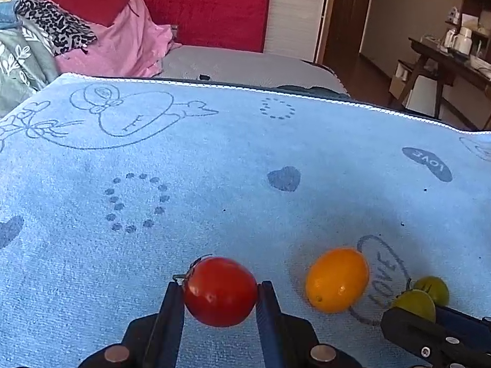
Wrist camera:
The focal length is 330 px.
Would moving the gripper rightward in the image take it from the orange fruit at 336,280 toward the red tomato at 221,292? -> no
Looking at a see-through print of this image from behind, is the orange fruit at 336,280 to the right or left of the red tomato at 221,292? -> left
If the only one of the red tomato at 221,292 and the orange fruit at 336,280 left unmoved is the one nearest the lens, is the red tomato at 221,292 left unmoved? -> yes
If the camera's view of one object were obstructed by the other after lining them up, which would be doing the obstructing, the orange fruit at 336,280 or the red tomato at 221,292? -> the red tomato
